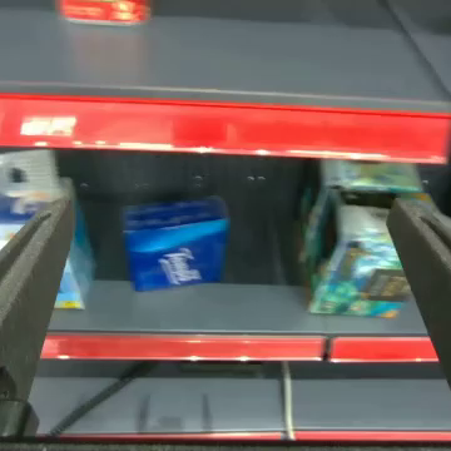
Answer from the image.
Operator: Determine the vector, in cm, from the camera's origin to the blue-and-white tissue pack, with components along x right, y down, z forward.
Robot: -3.4, 0.5, 58.8
